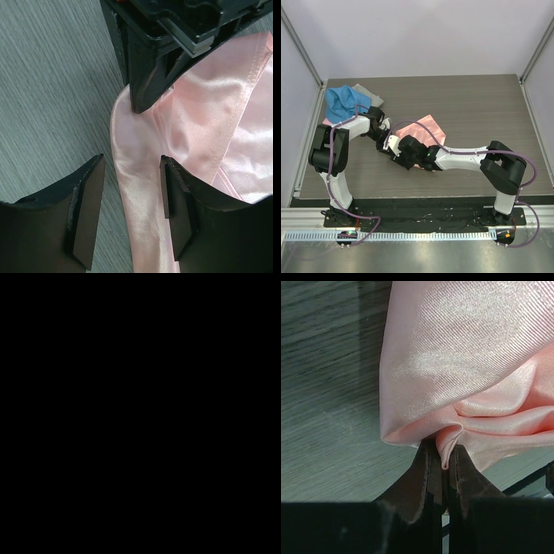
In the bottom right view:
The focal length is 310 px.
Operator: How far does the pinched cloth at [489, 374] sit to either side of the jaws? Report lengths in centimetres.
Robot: right: 1.9 cm
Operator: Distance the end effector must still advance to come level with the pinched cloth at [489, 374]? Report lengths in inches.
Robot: 0.3 in
